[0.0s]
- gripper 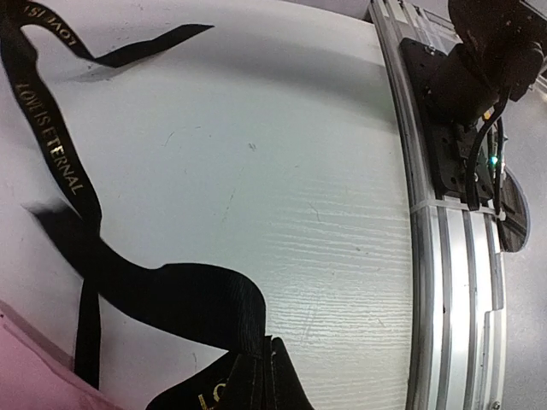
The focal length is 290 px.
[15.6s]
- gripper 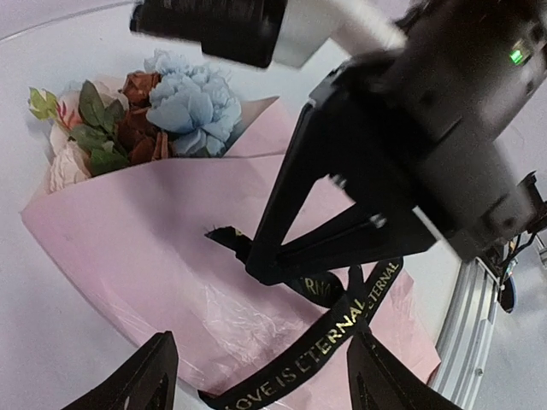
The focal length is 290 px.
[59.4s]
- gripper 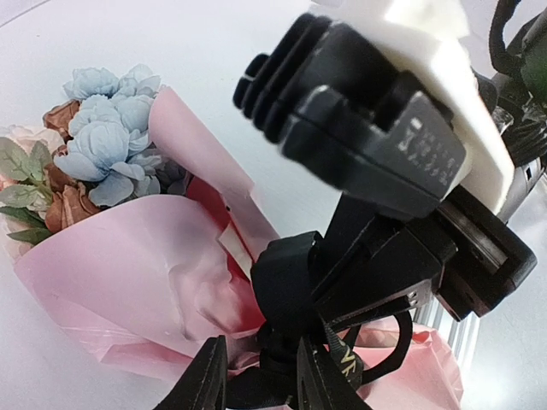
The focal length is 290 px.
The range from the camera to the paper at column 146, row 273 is 0.11 meters.
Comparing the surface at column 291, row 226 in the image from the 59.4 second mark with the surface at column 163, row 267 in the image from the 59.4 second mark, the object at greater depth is the surface at column 291, row 226 in the image from the 59.4 second mark.
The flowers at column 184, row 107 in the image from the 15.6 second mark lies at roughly 0.20 meters from the camera.
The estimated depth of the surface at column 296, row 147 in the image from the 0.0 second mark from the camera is 0.22 meters.
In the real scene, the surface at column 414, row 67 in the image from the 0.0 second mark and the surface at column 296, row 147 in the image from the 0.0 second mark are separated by 0.17 meters, point to point.
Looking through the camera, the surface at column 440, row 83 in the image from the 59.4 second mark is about 0.04 meters away.
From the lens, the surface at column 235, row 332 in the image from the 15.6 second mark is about 0.17 meters away.
